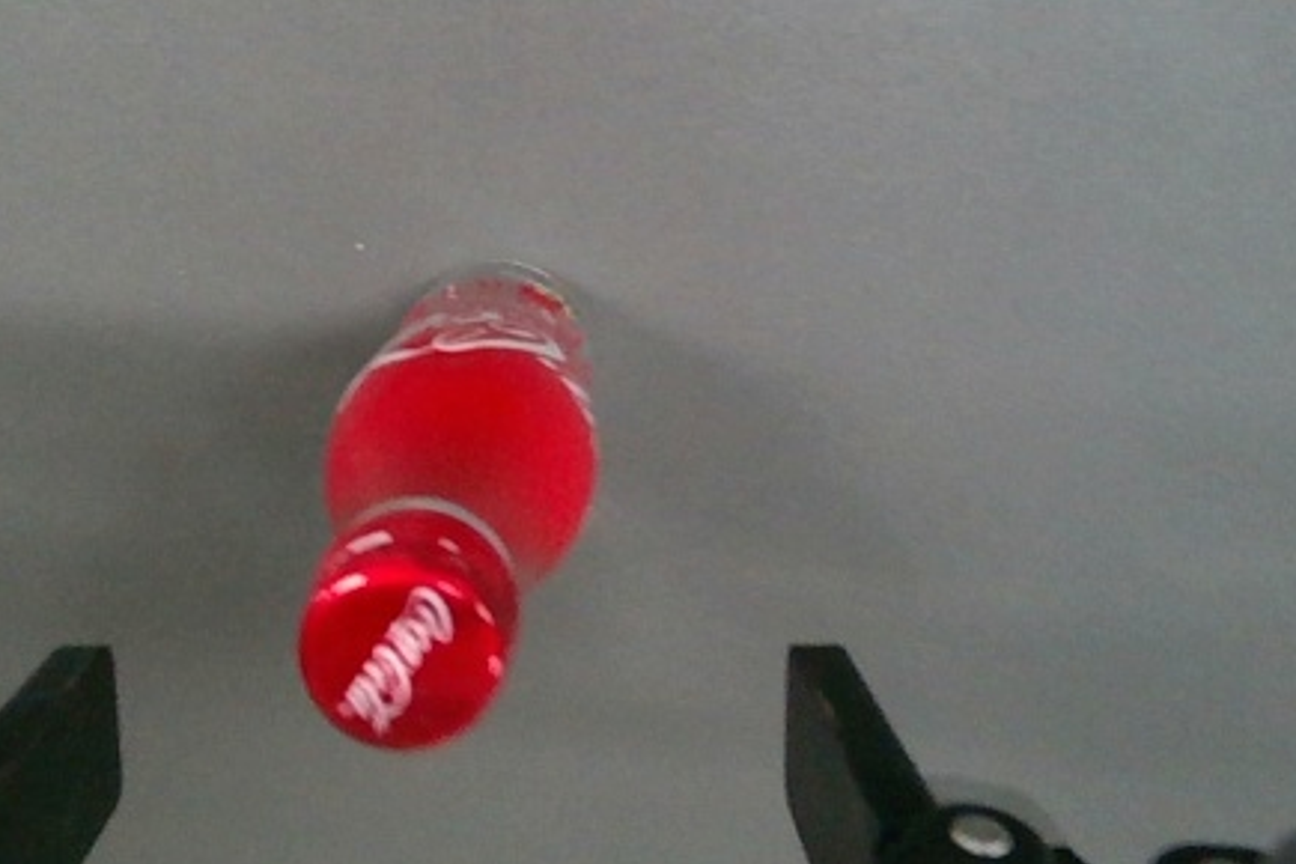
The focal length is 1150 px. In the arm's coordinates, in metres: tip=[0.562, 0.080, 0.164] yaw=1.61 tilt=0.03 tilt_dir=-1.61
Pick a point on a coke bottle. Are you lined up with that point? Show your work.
Coke bottle: at (460, 451)
Where the gripper would land: (438, 667)
Offset right in the image ≈ 0.001 m
Offset up in the image ≈ 0.022 m
Image right, in the arm's axes = (cos(yaw), sin(yaw)) = (cos(1.61), sin(1.61)) = (-0.039, 0.999)
Image up, in the arm's axes = (-sin(yaw), cos(yaw)) = (-0.999, -0.039)
Move = offset right × image right + offset up × image up = 0.001 × (-0.039, 0.999) + 0.022 × (-0.999, -0.039) = (-0.022, 0.000) m
Goal = tip + move = (0.562, 0.080) + (-0.022, 0.000) = (0.540, 0.080) m
Length of the move = √((-0.022)² + 0.000²) = 0.022 m
Lined up (within 0.02 m)? 0.022 ≥ 0.02, so no
